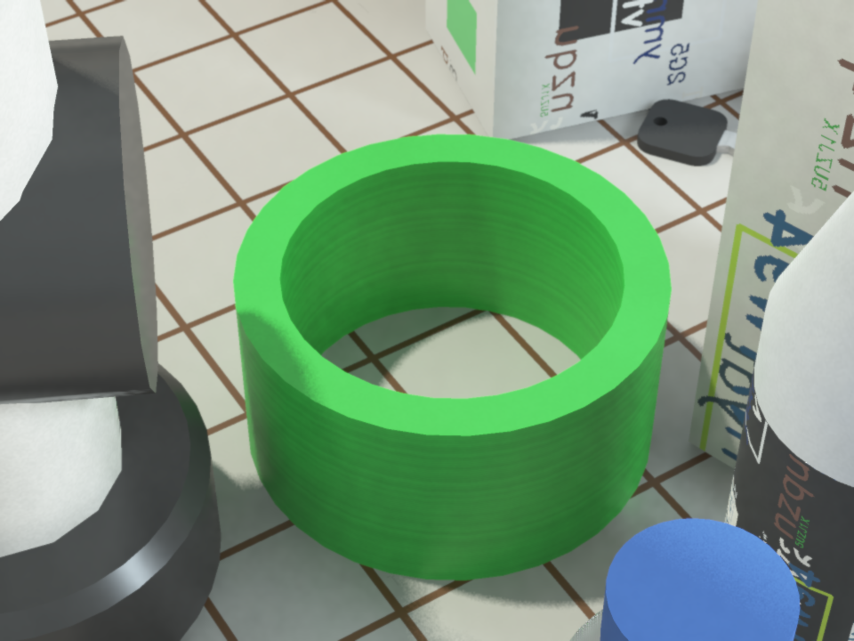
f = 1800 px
Input: Let me know the depth of the key near <685, 133>. In centimetres, please. Leave out the unit.
Output: 50.3
Input: Which is more close to camera, the point at <74, 420> or the point at <593, 513>?
Output: point at <74, 420>
Input: For this image, determine the depth of the point at <695, 143>. In centimetres, please. Leave out the unit.
Output: 50.0
Input: Which sits further from the lens, the point at <848, 600> or the point at <649, 323>?
Output: point at <649, 323>
Input: distance the point at <649, 323> and the key near <685, 133>
In centimetres, please. Leave out the unit.
Output: 13.0
Input: what depth is the point at <804, 80> at
In centimetres, please. Leave out the unit.
Output: 34.1
Input: Please report the distance between the lens and the point at <16, 346>. In centimetres, please. Leave out the unit.
Output: 30.8
